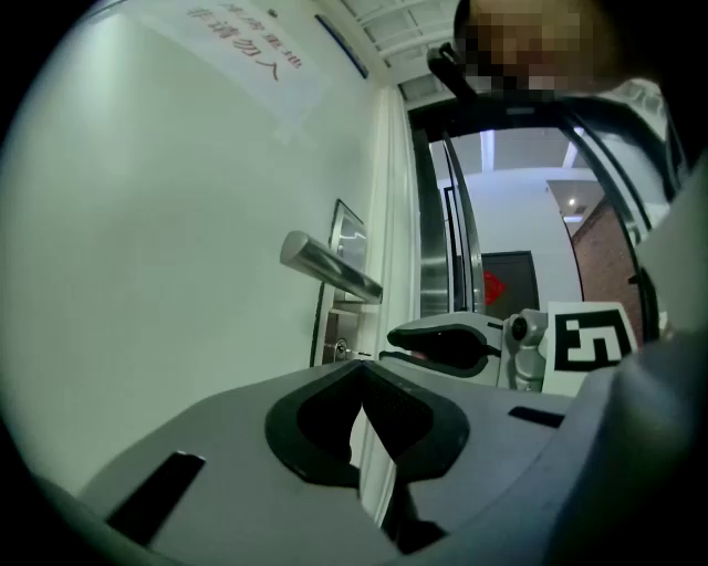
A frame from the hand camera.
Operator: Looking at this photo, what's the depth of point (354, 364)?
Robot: 0.098 metres
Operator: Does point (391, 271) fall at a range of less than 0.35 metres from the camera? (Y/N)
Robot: Y
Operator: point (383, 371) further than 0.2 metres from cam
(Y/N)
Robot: N
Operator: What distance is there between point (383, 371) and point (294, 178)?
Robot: 0.200 metres
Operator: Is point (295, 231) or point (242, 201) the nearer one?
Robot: Point (295, 231)
